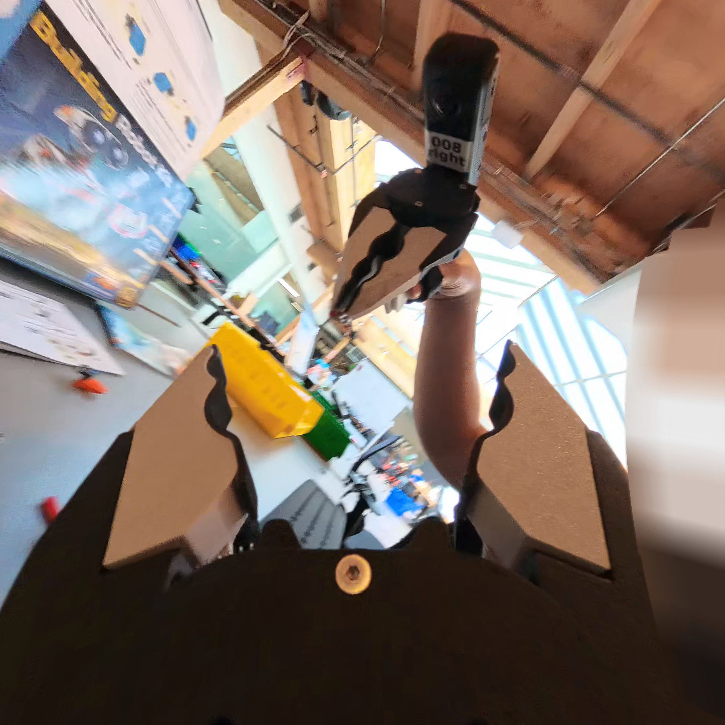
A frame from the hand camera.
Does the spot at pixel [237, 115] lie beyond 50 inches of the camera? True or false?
true

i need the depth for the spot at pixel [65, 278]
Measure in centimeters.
37 centimeters.

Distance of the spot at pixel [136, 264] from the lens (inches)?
It's 18 inches away.

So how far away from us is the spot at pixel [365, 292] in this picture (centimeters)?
The spot at pixel [365, 292] sits about 20 centimeters away.

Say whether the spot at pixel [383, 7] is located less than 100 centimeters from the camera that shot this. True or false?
false

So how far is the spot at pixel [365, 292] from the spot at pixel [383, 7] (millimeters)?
3782 millimeters or so.

